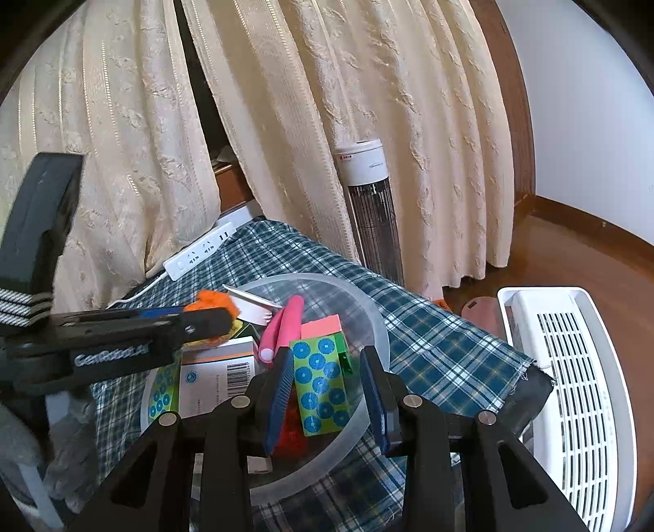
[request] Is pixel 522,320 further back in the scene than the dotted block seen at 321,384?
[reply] Yes
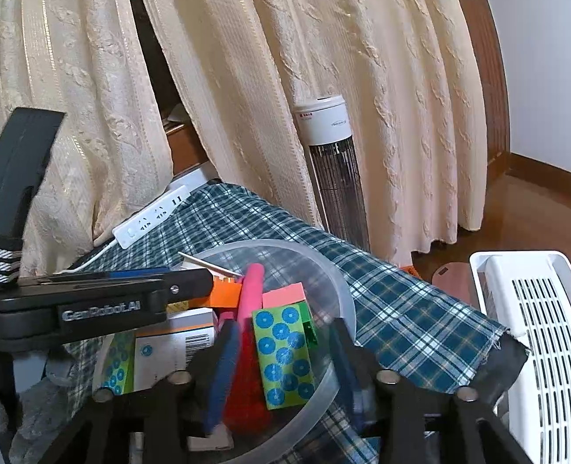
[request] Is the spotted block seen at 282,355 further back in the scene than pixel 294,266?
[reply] No
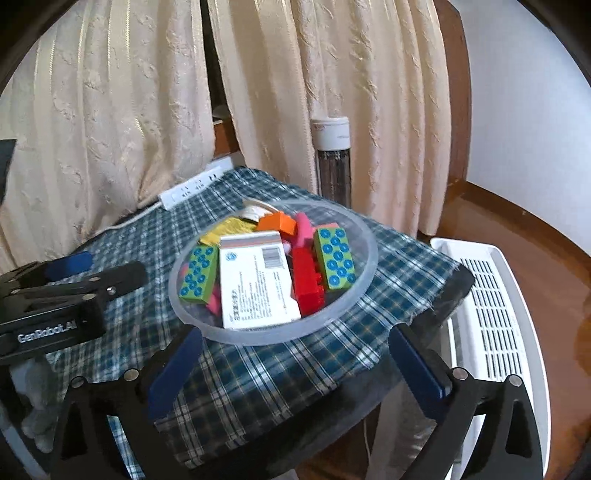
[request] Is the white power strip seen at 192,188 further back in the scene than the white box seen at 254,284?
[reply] Yes
